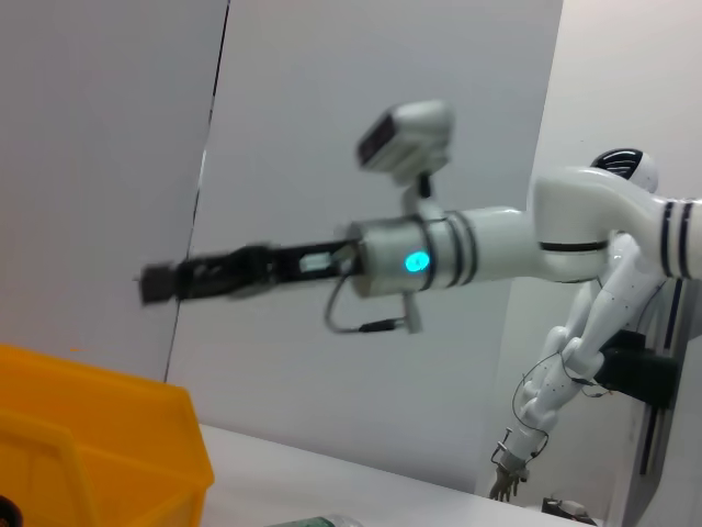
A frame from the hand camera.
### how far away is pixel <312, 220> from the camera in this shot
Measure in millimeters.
803 millimeters

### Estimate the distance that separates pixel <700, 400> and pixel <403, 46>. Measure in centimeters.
144.4 centimeters

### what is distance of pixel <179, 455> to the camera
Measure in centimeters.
50.3 centimeters

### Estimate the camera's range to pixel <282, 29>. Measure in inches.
32.0 inches

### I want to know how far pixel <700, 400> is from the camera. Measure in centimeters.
176.7 centimeters

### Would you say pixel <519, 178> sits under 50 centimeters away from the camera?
Nope

